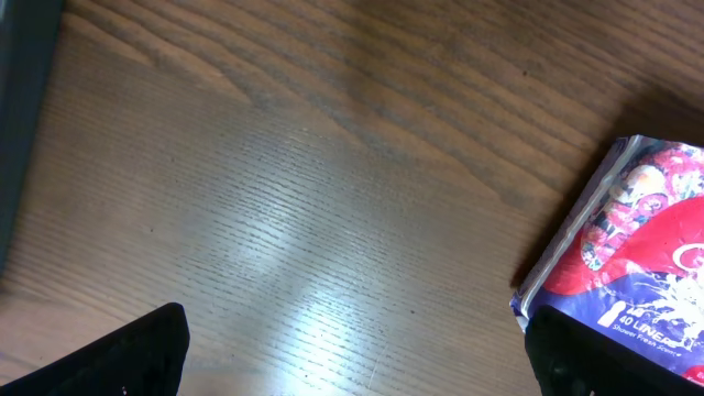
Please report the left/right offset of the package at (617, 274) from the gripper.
132 mm right
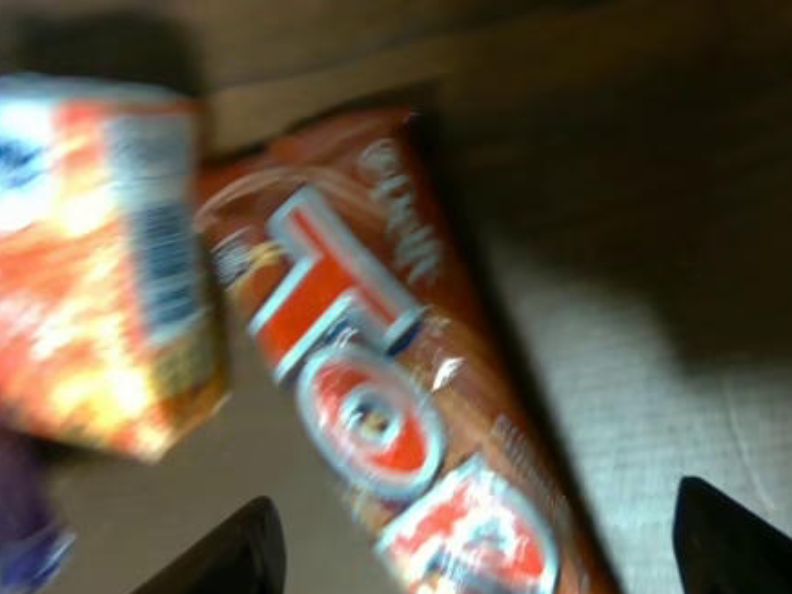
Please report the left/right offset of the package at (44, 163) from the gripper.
78 mm left
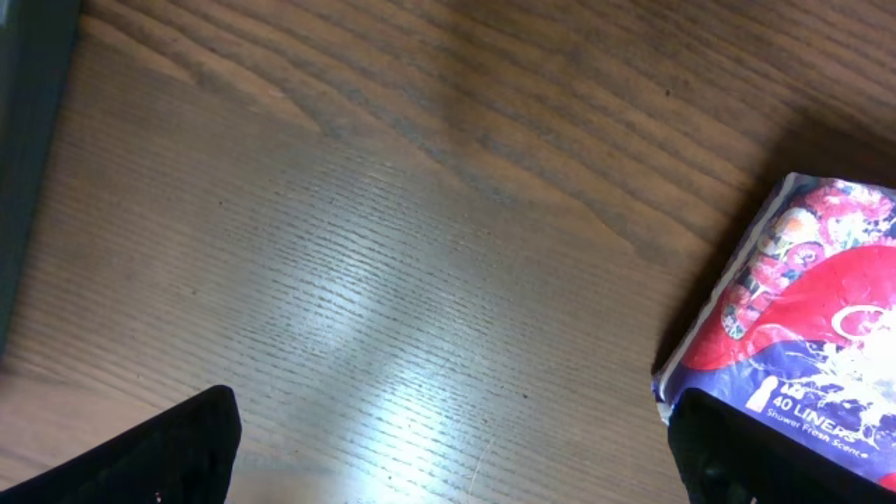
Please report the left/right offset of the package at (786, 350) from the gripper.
130 mm right
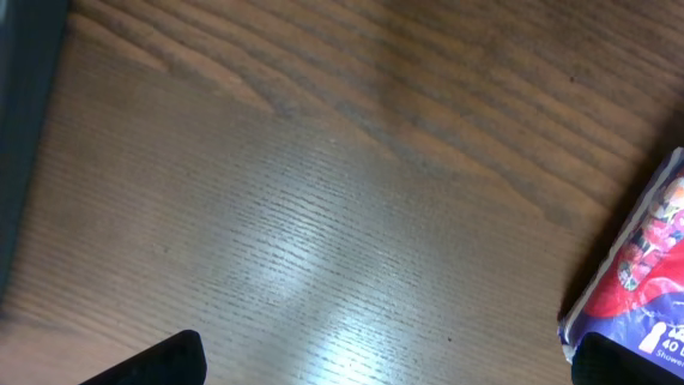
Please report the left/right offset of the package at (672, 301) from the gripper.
130 mm right
